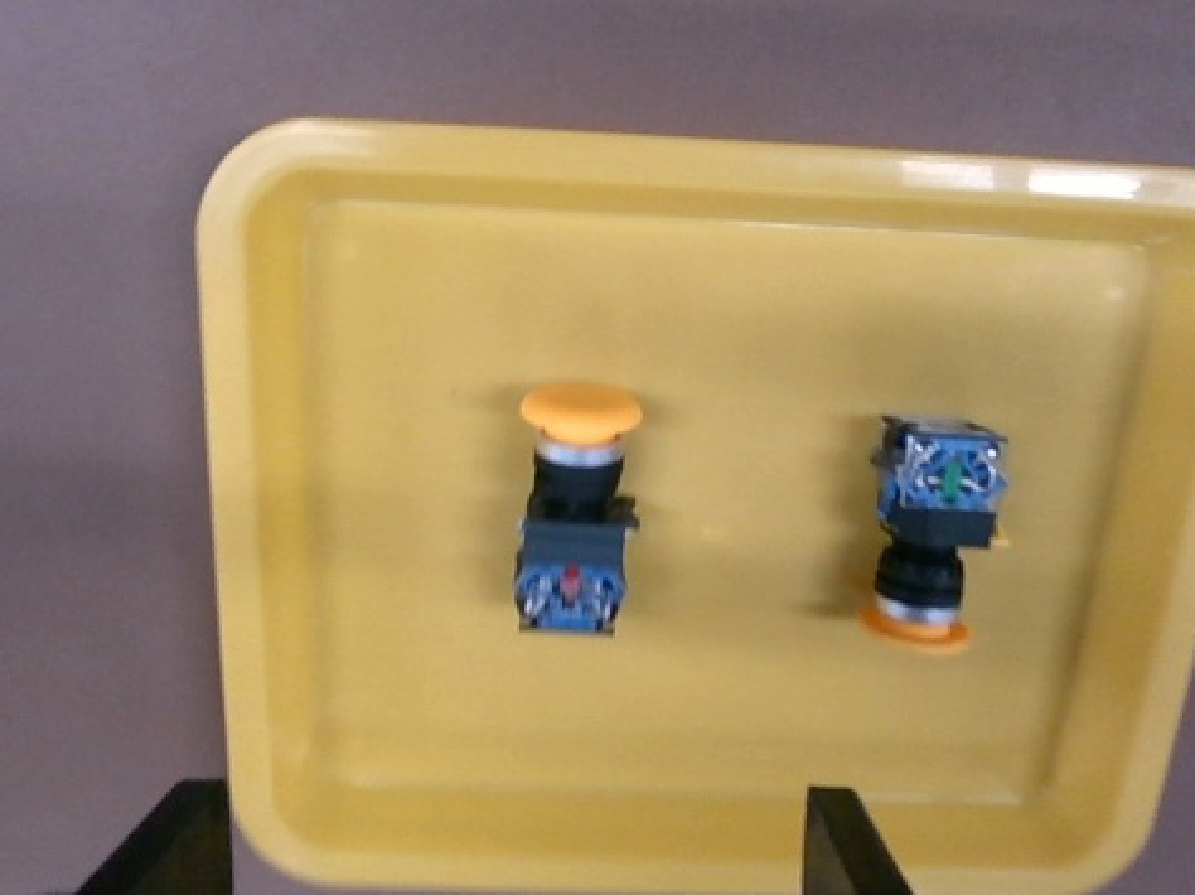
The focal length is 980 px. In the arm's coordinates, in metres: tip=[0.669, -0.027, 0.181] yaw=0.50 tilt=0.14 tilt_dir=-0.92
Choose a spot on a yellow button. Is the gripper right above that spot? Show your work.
Yellow button: pixel (576, 412)
Going straight down, the gripper lands at: (542, 519)
Offset right in the picture ≈ 0.012 m
Offset up in the picture ≈ 0.034 m
Picture right, in the arm's axes = (cos(yaw), sin(yaw)) = (cos(0.50), sin(0.50)) = (0.878, 0.479)
Picture up, in the arm's axes = (-sin(yaw), cos(yaw)) = (-0.479, 0.878)
Move = offset right × picture right + offset up × picture up = 0.012 × (0.878, 0.479) + 0.034 × (-0.479, 0.878) = (-0.006, 0.036) m
Goal = tip + move = (0.669, -0.027) + (-0.006, 0.036) = (0.663, 0.009) m
Distance to move = √((-0.006)² + 0.036²) = 0.036 m
Lined up (within 0.02 m)? 0.036 ≥ 0.02, so no
